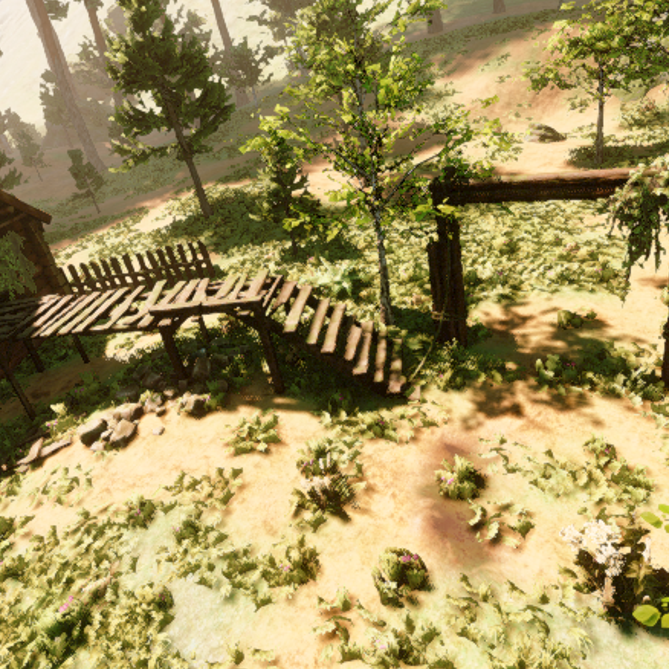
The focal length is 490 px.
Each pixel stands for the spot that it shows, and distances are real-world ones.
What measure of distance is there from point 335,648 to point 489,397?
4.85 metres

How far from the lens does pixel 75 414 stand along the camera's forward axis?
1001 centimetres

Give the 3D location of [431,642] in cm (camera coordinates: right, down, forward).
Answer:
(102, 333, 577)

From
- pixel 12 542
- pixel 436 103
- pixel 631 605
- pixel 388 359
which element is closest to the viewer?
pixel 631 605

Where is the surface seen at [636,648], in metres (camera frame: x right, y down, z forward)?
(2.99, 3.11, 5.49)

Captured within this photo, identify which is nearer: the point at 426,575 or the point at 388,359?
the point at 426,575

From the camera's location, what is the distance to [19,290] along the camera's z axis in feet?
43.8

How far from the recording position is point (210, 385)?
9.35 meters

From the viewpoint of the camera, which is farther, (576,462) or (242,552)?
(576,462)

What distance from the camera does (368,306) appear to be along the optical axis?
11.5 meters

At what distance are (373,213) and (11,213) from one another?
35.4 feet

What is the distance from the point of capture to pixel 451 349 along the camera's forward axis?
10.0 m

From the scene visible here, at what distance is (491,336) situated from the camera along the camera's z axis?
10277mm

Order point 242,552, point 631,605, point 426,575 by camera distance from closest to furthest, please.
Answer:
1. point 631,605
2. point 426,575
3. point 242,552

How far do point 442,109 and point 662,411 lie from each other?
75.5 feet

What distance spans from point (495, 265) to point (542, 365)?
4.13 meters

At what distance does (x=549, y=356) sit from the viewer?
9.06 metres

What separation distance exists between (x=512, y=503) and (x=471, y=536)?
82 cm

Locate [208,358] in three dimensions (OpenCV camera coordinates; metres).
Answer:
(-2.67, 0.47, 10.10)

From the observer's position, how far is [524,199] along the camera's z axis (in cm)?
789

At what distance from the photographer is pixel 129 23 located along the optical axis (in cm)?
1479

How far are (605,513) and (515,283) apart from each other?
239 inches

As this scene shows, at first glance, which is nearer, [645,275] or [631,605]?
[631,605]
